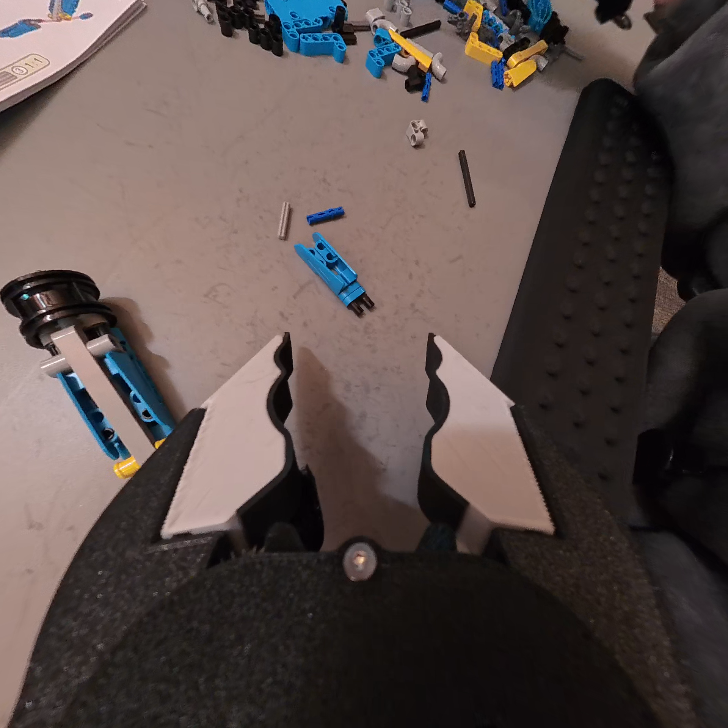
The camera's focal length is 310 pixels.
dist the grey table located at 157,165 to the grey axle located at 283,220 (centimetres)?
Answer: Straight line: 7.4cm.
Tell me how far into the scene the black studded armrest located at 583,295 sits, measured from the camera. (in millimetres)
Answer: Close to 205mm.
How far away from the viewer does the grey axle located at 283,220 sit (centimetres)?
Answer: It's 18.1cm away.
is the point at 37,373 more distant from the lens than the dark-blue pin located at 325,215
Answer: No
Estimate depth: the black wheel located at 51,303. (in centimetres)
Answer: It's roughly 12.0cm from the lens.
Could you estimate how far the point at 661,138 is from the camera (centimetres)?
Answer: Around 27.3cm.
